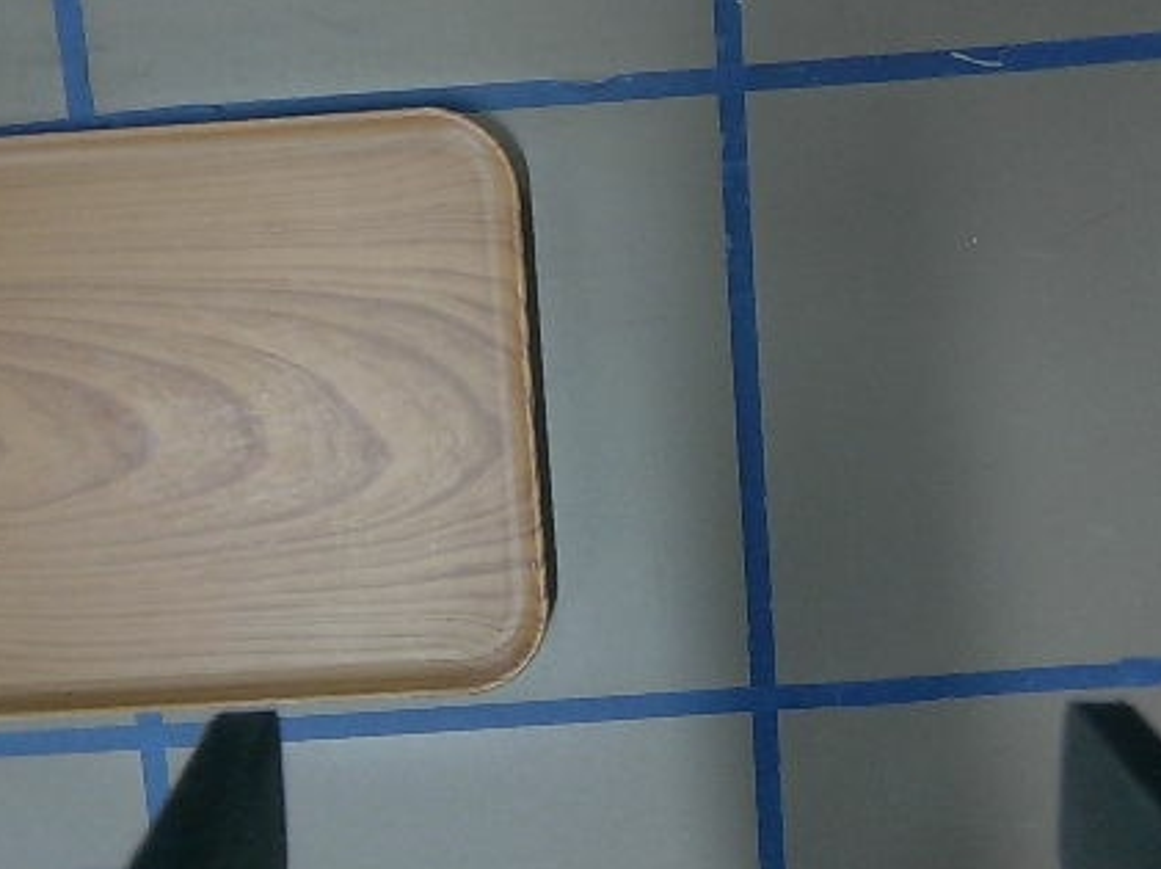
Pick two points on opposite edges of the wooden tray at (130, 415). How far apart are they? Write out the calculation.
Actual size ≈ 22.4 cm
Opposite edges: (104, 134), (141, 704)
Size in the image = √((141 − 104)² + (704 − 134)²) = 571 px
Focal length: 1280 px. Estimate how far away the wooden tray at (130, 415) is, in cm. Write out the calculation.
Depth = focal length × actual size / size in the image = 1280 × 22.4 / 571 = 50.2 cm
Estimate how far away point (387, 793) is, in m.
0.511
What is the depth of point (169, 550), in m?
0.499
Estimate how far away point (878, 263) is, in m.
0.483
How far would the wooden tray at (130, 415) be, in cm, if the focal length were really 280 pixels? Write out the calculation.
Depth = focal length × actual size / size in the image = 280 × 22.4 / 571 = 11.0 cm
